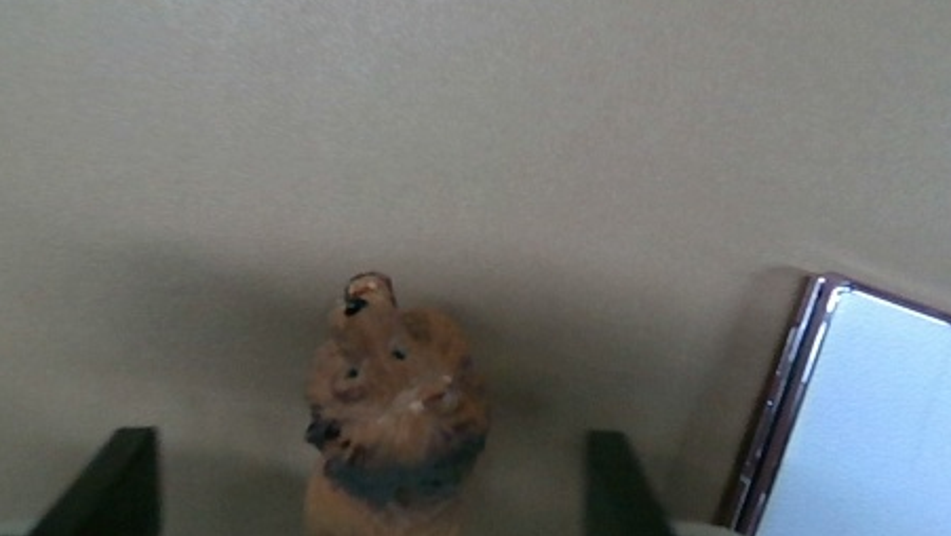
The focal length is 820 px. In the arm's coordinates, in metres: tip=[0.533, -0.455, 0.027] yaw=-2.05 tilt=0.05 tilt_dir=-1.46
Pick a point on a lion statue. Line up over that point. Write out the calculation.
Lion statue: pixel (386, 444)
Where the gripper would land: (372, 457)
Offset right in the image ≈ 0.004 m
Offset up in the image ≈ 0.012 m
Image right, in the arm's axes = (cos(yaw), sin(yaw)) = (cos(-2.05), sin(-2.05)) = (-0.461, -0.887)
Image up, in the arm's axes = (-sin(yaw), cos(yaw)) = (0.887, -0.461)
Move = offset right × image right + offset up × image up = 0.004 × (-0.461, -0.887) + 0.012 × (0.887, -0.461) = (0.009, -0.009) m
Goal = tip + move = (0.533, -0.455) + (0.009, -0.009) = (0.542, -0.464) m
Distance to move = √(0.009² + (-0.009)²) = 0.013 m
Lined up before moving (within 0.02 m)? 0.013 < 0.02, so yes
